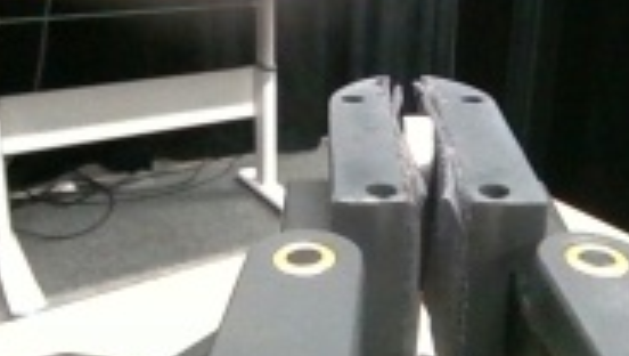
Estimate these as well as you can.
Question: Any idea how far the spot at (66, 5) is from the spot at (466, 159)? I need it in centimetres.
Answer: 197.8 cm

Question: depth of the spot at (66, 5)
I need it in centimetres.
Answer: 189.8 cm

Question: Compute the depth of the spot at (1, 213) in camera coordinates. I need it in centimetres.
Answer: 179.2 cm

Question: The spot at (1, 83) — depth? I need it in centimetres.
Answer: 189.9 cm

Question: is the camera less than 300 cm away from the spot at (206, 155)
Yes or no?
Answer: yes

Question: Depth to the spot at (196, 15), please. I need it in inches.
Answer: 82.3 in

